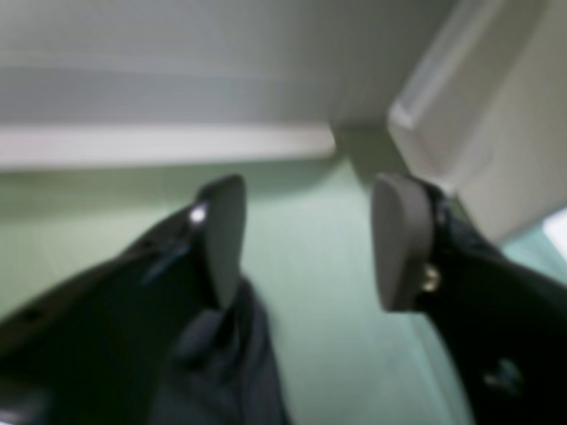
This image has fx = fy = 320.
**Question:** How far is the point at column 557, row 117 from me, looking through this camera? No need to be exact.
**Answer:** ~33 centimeters

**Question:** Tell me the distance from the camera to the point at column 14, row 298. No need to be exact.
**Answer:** ~31 centimeters

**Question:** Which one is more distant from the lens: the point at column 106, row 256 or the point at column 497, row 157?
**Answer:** the point at column 497, row 157

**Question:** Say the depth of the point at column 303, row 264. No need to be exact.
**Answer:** ~38 centimeters

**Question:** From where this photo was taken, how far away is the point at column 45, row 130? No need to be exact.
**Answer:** ~42 centimeters

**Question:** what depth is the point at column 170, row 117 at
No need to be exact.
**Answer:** ~44 centimeters

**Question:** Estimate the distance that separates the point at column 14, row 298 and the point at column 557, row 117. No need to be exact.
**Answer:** ~58 centimeters

